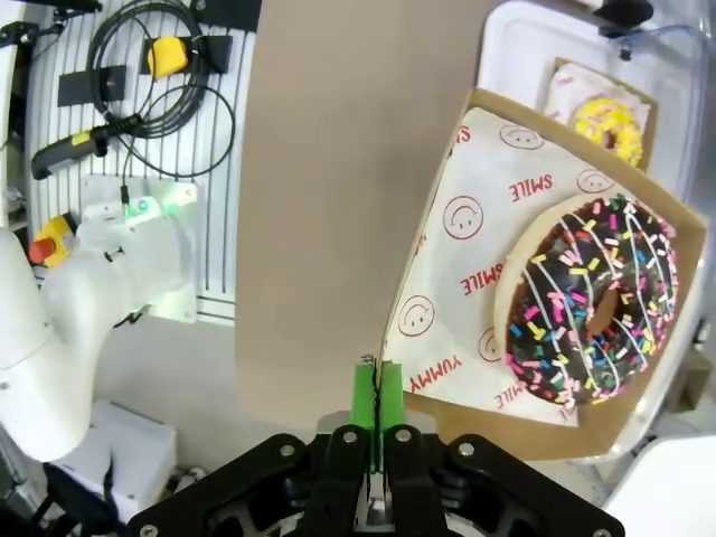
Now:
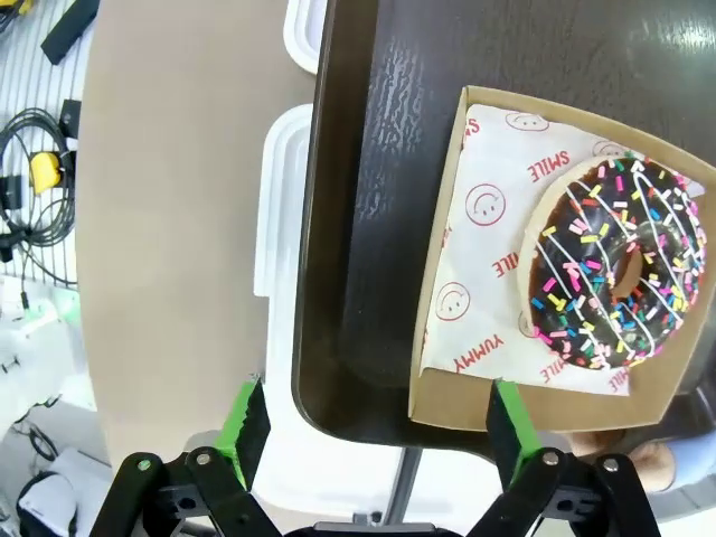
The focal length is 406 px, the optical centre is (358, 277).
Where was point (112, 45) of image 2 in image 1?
out of view
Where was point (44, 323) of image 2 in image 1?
[148, 219]
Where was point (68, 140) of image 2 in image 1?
[202, 25]
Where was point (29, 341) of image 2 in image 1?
[134, 234]
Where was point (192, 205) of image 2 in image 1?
[399, 70]
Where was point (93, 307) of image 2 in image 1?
[257, 173]
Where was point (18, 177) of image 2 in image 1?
[123, 68]
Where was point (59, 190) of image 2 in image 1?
[181, 77]
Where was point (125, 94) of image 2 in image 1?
out of view
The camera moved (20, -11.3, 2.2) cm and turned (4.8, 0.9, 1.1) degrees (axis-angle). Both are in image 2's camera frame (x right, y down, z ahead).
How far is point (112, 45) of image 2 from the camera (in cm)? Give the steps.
Match in image 1: out of view, so can't triangulate
Estimated depth ≈ 33.4 cm
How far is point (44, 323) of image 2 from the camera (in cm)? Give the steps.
Match in image 1: (148, 219)
Lens distortion: too large to triangulate
Estimated depth ≈ 52.7 cm
